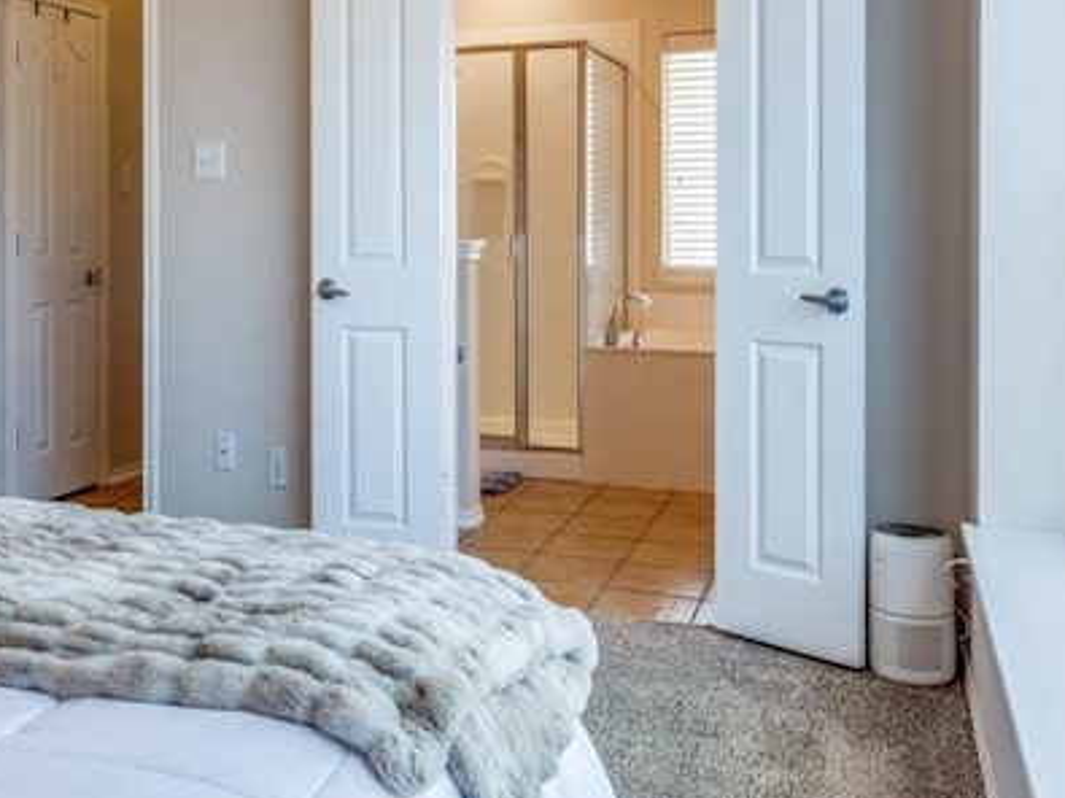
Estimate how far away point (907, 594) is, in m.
2.930
